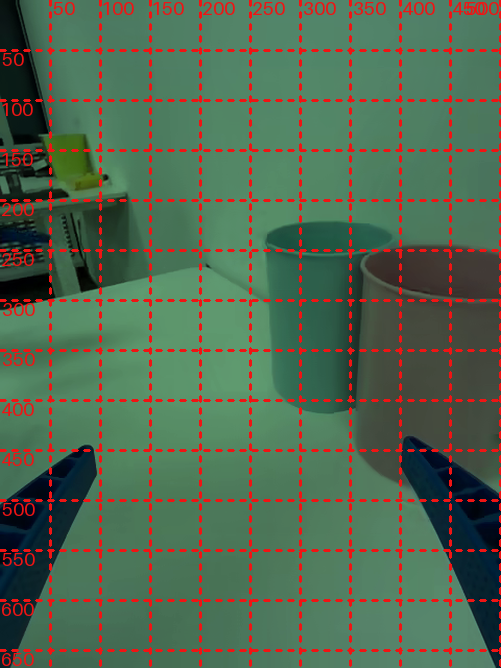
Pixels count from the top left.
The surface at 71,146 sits 2.1 m from the camera.
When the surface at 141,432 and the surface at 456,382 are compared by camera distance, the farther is the surface at 141,432.
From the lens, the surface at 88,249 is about 3.1 m away.
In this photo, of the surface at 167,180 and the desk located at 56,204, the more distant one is the desk located at 56,204.
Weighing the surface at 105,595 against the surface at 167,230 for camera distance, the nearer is the surface at 105,595.
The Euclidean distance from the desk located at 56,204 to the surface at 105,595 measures 1.6 m.
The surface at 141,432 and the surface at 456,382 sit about 0.4 m from each other.
